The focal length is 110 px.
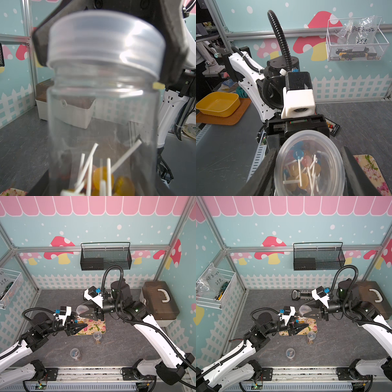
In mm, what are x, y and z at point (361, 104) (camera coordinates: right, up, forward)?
(454, -41, 694)

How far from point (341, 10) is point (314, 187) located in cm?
65.1

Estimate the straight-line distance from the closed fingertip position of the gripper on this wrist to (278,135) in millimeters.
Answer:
76

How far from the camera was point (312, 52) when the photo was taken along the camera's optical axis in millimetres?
633

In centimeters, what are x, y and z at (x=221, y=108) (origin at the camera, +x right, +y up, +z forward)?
(-49.1, -6.5, 81.3)

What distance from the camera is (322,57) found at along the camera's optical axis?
64.1cm

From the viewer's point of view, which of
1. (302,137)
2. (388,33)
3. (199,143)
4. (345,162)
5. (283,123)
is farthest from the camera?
(199,143)

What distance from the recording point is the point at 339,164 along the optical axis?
0.240 ft

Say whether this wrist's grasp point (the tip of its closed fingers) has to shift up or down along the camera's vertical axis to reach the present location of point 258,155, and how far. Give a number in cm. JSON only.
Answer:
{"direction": "down", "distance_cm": 20.6}

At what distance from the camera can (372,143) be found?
0.51 m

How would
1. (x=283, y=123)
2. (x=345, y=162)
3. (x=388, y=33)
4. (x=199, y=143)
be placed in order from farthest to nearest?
(x=199, y=143) → (x=388, y=33) → (x=283, y=123) → (x=345, y=162)

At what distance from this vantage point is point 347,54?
1.535 ft

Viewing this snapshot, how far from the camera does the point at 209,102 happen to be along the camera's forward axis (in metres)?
0.84

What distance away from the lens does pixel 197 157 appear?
1.946 feet

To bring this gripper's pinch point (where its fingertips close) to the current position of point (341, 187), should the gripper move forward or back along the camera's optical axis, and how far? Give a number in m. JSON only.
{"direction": "back", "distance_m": 0.035}

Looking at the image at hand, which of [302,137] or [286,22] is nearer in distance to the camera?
[302,137]

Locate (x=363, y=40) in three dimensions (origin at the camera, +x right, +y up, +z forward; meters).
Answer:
(0.336, 0.261, 0.490)

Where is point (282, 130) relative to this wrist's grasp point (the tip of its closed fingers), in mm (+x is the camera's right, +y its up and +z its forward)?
(-29, -1, 85)

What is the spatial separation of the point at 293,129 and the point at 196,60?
1.36m

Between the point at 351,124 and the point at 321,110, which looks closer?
the point at 351,124

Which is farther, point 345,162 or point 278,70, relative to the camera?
point 278,70

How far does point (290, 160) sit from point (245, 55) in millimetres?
393

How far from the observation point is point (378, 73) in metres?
0.67

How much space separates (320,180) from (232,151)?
0.63m

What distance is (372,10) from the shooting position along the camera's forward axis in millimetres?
477

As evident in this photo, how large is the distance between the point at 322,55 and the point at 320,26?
0.14 meters

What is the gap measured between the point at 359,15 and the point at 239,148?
85.6 centimetres
